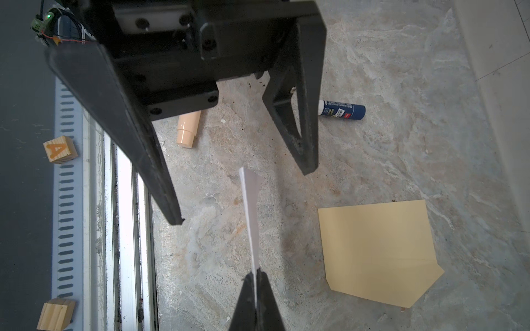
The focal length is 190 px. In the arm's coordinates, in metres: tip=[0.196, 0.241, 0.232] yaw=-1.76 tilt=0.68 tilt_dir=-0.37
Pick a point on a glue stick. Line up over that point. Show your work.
Glue stick: pixel (341, 110)
Spot straight below the gripper: (233, 239)
Gap right in the image ~ 0.191 m
Gap up in the image ~ 0.214 m
Image right, in the arm's axes = (cos(yaw), sin(yaw)) = (cos(-1.76), sin(-1.76)) = (-0.188, -0.982)
Image up, in the arm's axes = (-sin(yaw), cos(yaw)) = (0.982, -0.188)
Move = gap right * image right + gap up * image up = 0.191 * (-0.188, -0.982) + 0.214 * (0.982, -0.188) = (0.174, -0.228) m
Goal = tip + move = (0.196, 0.241) + (0.174, -0.228) = (0.370, 0.013) m
Length of the move = sqrt(0.174**2 + (-0.228)**2) = 0.287 m
Lined up before moving (within 0.02 m)? 0.287 >= 0.02, so no
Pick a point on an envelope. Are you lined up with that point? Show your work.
Envelope: pixel (375, 249)
Spot straight below the gripper: (233, 239)
Gap right in the image ~ 0.256 m
Gap up in the image ~ -0.019 m
Image right, in the arm's axes = (cos(yaw), sin(yaw)) = (cos(-1.76), sin(-1.76)) = (-0.188, -0.982)
Image up, in the arm's axes = (-sin(yaw), cos(yaw)) = (0.982, -0.188)
Move = gap right * image right + gap up * image up = 0.256 * (-0.188, -0.982) + (-0.019) * (0.982, -0.188) = (-0.067, -0.248) m
Goal = tip + move = (0.196, 0.241) + (-0.067, -0.248) = (0.129, -0.007) m
Length of the move = sqrt((-0.067)**2 + (-0.248)**2) = 0.257 m
Lined up (within 0.02 m)? 0.257 >= 0.02, so no
